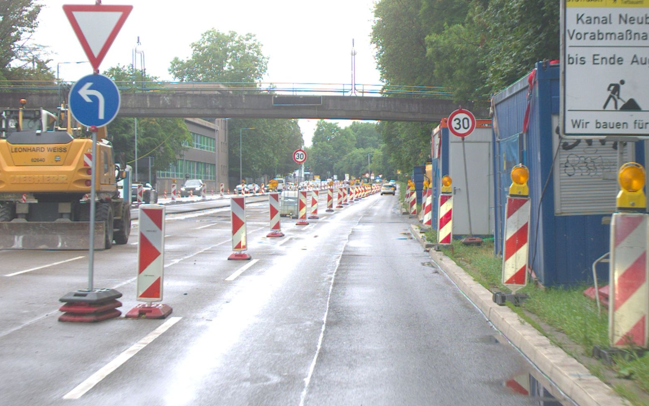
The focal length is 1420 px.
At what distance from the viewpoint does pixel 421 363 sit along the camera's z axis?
12.2 meters

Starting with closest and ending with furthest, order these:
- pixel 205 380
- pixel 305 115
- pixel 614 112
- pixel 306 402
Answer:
pixel 306 402, pixel 205 380, pixel 614 112, pixel 305 115

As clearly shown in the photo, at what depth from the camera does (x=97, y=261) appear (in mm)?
25746

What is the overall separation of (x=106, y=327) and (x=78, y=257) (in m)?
11.8

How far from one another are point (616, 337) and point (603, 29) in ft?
12.3

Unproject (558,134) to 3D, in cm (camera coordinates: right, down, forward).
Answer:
(283, -82, 1710)

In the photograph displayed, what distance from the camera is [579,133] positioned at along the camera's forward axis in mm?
14681

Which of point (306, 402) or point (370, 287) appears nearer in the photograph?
point (306, 402)

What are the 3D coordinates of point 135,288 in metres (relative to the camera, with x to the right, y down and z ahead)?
(-2.64, 1.19, 19.81)

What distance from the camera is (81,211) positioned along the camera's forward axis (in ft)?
102

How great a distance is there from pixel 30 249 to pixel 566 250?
15.7m

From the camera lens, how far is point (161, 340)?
536 inches

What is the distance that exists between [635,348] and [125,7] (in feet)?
23.8

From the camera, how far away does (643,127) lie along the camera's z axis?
1463 cm

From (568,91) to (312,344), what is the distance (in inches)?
215

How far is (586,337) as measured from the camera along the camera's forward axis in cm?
1247

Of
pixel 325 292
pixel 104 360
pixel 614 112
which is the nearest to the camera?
pixel 104 360

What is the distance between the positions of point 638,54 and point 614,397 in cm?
611

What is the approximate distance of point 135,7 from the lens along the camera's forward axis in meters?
15.5

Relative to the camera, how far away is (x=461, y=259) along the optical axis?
1015 inches

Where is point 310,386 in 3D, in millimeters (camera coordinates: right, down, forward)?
(-109, 1385, 10781)

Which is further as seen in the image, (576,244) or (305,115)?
(305,115)

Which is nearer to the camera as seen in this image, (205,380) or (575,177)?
(205,380)
